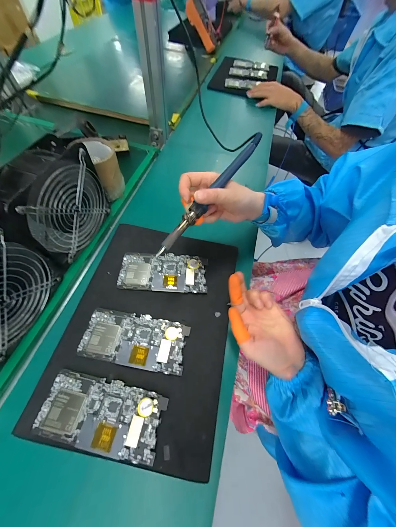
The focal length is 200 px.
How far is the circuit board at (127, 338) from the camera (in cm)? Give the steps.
Edge pixels: (83, 334), (183, 355)
Actual size ≈ 15.5 cm
Size in pixels = √((183 - 83)² + (355 - 334)²) = 102 px
Distance = focal length × actual size / size in pixels = 200 × 15.5 / 102 = 30.4 cm
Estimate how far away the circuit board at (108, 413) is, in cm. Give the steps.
Edge pixels: (34, 420), (155, 453)
Actual size ≈ 16.2 cm
Size in pixels = √((155 - 34)² + (453 - 420)²) = 125 px
Distance = focal length × actual size / size in pixels = 200 × 16.2 / 125 = 25.9 cm
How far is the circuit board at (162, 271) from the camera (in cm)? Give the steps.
Edge pixels: (120, 269), (205, 274)
Actual size ≈ 15.4 cm
Size in pixels = √((205 - 120)² + (274 - 269)²) = 85 px
Distance = focal length × actual size / size in pixels = 200 × 15.4 / 85 = 36.2 cm
